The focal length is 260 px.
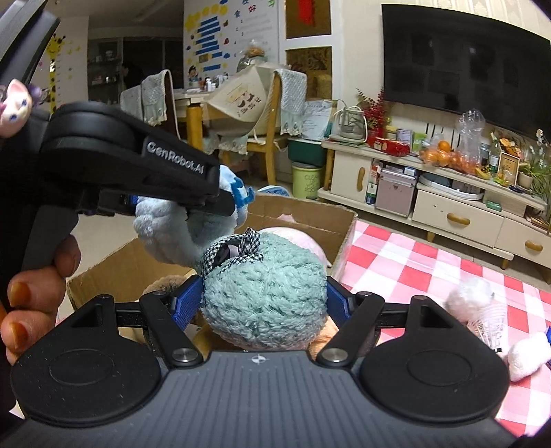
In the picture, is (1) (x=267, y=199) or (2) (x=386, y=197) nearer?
(1) (x=267, y=199)

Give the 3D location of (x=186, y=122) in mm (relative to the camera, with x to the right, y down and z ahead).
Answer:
(-479, -603, 1451)

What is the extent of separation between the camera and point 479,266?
1.073ft

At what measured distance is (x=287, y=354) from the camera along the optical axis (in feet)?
0.204

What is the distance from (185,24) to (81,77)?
4.297 feet

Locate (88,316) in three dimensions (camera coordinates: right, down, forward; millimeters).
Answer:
(-64, 35, 72)

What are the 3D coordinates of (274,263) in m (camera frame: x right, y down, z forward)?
(0.005, 0.021, 0.127)

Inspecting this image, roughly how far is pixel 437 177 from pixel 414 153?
18.3 cm

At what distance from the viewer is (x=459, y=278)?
0.308m

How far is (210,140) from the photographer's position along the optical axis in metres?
1.580

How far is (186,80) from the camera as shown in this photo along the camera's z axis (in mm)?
2433

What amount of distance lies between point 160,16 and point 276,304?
3939mm

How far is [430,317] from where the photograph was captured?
77mm

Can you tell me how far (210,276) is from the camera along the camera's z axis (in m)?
0.130

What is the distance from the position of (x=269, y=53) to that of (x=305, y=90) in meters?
0.511

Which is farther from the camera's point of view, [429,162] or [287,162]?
[287,162]

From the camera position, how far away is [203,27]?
2005mm

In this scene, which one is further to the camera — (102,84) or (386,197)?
(102,84)

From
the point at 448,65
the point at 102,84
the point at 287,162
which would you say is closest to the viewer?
the point at 448,65

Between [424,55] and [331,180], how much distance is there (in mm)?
948

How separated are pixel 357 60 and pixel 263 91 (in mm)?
635

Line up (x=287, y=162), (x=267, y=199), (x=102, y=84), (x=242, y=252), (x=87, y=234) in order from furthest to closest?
(x=102, y=84) → (x=287, y=162) → (x=87, y=234) → (x=267, y=199) → (x=242, y=252)

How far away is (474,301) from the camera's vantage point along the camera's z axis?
8.43 inches
